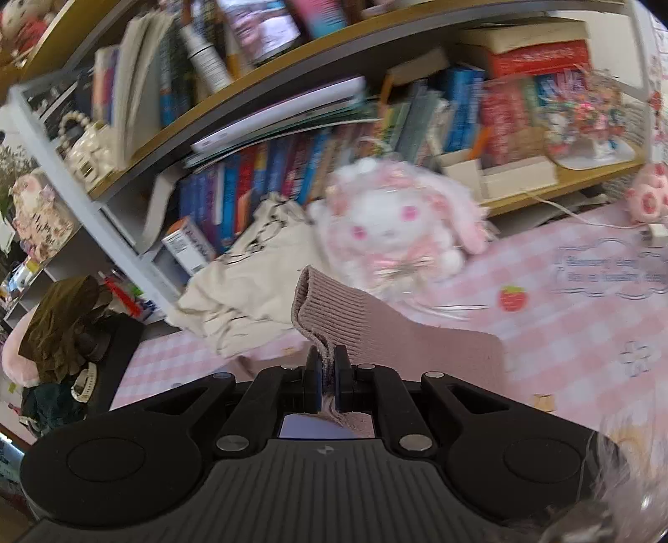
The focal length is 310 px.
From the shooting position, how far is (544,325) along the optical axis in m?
0.28

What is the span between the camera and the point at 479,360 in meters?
0.20

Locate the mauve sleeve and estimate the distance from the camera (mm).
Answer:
(334, 309), 153 mm

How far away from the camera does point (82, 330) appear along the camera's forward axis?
21.16 inches

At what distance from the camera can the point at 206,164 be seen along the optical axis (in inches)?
16.32

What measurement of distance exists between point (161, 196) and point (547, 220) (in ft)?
1.99

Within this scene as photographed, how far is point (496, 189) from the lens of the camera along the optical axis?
38.6cm

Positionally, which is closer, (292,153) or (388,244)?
(388,244)

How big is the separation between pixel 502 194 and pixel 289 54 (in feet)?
1.11

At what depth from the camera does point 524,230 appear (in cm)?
38.6

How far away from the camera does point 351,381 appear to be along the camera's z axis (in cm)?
9.6

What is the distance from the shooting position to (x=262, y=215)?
1.570 feet

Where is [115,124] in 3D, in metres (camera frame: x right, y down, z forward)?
(-0.257, -0.191, 0.289)

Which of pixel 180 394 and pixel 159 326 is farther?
pixel 159 326

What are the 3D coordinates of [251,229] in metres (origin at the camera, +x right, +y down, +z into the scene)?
(-0.114, -0.078, 0.491)

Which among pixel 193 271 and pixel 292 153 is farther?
pixel 193 271

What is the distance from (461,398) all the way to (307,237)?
0.37 m

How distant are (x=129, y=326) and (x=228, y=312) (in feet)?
1.19
